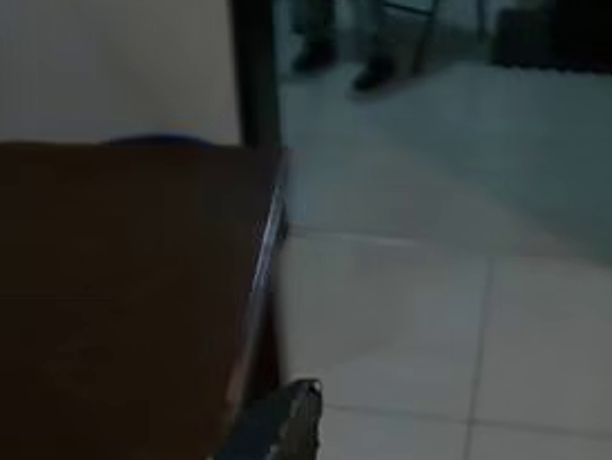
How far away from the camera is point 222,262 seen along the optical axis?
0.456 meters

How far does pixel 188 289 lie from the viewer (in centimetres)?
43.7

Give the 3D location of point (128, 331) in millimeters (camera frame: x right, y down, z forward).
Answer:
(-77, 45, 413)

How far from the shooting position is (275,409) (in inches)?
3.86

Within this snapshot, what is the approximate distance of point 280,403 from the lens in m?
0.100

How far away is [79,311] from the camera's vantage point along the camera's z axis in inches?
16.88

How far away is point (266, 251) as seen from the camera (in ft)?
1.519

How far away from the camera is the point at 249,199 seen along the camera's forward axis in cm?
50.6

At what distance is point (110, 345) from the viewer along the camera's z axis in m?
0.406

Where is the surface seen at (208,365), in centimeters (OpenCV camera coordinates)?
(-4.0, 5.7, 38.9)

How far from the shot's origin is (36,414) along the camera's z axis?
1.214 feet
